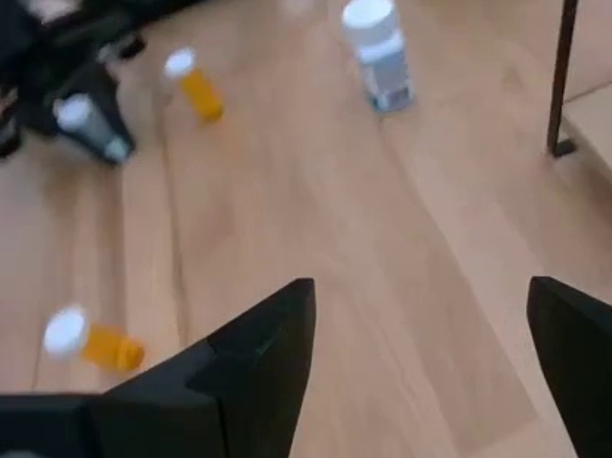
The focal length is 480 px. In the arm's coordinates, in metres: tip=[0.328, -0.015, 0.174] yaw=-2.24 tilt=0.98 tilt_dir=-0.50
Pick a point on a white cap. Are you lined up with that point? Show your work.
White cap: pixel (65, 334)
Going straight down, the gripper lands at: (478, 438)
Gap right in the image: about -0.227 m
Gap up in the image: about 0.052 m
Image right, in the arm's axes = (cos(yaw), sin(yaw)) = (cos(-2.24), sin(-2.24)) = (-0.620, -0.784)
Image up, in the arm's axes = (-sin(yaw), cos(yaw)) = (0.784, -0.620)
Move = gap right * image right + gap up * image up = -0.227 * (-0.620, -0.784) + 0.052 * (0.784, -0.620) = (0.182, 0.146) m
New position = tip + move = (0.328, -0.015) + (0.182, 0.146) = (0.510, 0.131) m
Length of the move = sqrt(0.182^2 + 0.146^2) = 0.233 m
Lined up (within 0.02 m)? 0.233 >= 0.02, so no
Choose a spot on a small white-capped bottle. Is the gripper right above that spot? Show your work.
Small white-capped bottle: pixel (370, 14)
Going straight down, the gripper lands at: (478, 438)
Gap right in the image: about -0.041 m
Gap up in the image: about 0.271 m
Image right, in the arm's axes = (cos(yaw), sin(yaw)) = (cos(-2.24), sin(-2.24)) = (-0.620, -0.784)
Image up, in the arm's axes = (-sin(yaw), cos(yaw)) = (0.784, -0.620)
Move = gap right * image right + gap up * image up = -0.041 * (-0.620, -0.784) + 0.271 * (0.784, -0.620) = (0.238, -0.136) m
New position = tip + move = (0.328, -0.015) + (0.238, -0.136) = (0.566, -0.151) m
Length of the move = sqrt(0.238^2 + (-0.136)^2) = 0.274 m
Lined up (within 0.02 m)? 0.274 >= 0.02, so no
